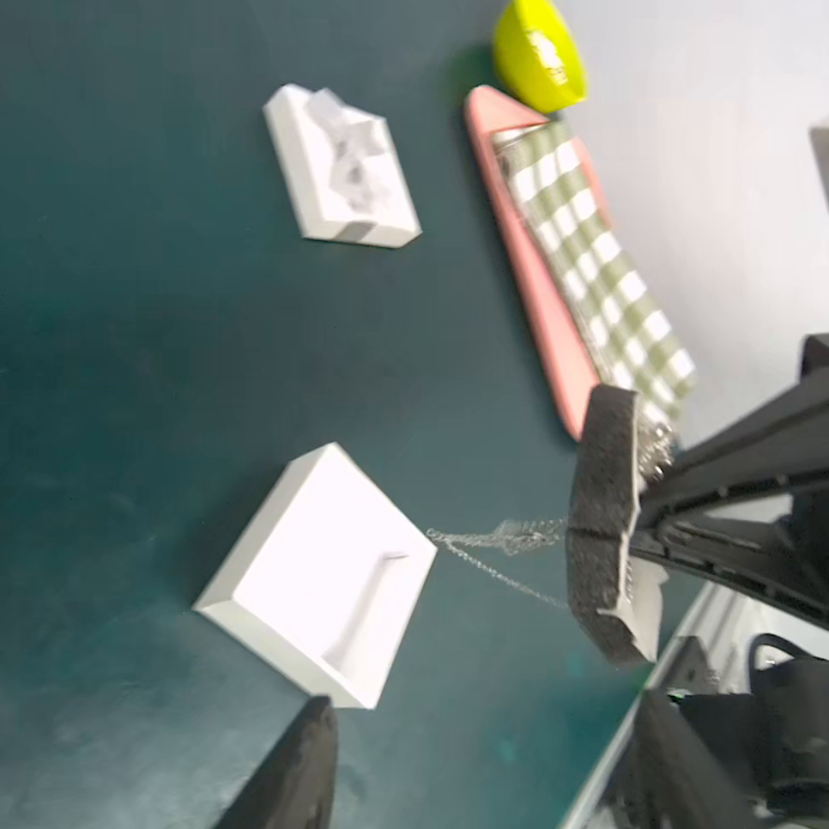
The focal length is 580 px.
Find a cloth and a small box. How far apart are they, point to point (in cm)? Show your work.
Cloth: at (638, 357), depth: about 58.8 cm
Small box: at (317, 583), depth: about 24.2 cm
Difference across the image: about 25.4 cm
Depth difference = 58.8 - 24.2 = 34.6 cm
Total distance = sqrt(difference across the image^2 + depth difference^2) = sqrt(25.4^2 + 34.6^2) = 42.9 cm
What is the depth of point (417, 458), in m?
0.323
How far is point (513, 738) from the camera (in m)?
0.318
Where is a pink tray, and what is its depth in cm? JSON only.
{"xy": [495, 111], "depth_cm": 50.8}
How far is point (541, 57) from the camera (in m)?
0.533
